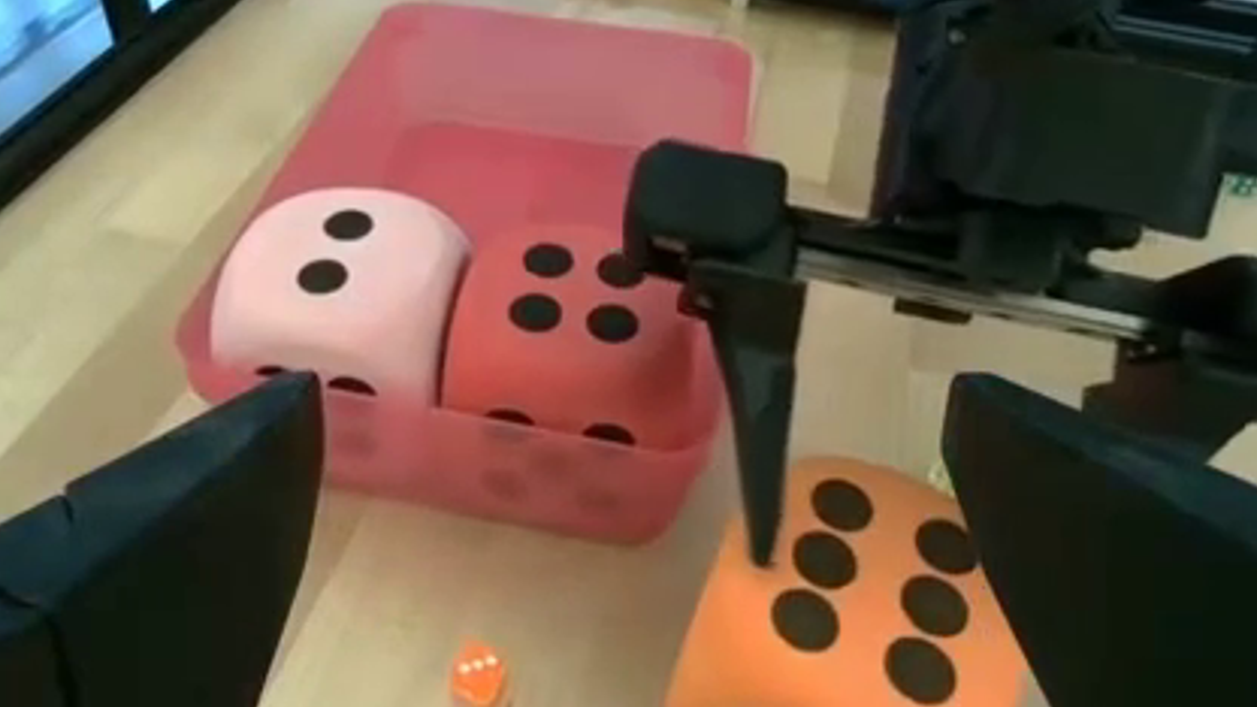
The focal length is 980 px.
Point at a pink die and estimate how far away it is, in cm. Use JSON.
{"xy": [348, 255], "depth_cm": 33.4}
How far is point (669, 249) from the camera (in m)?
0.253
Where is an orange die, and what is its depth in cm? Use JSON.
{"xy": [475, 669], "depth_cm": 30.7}
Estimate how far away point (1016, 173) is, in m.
0.214
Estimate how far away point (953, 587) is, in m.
0.250
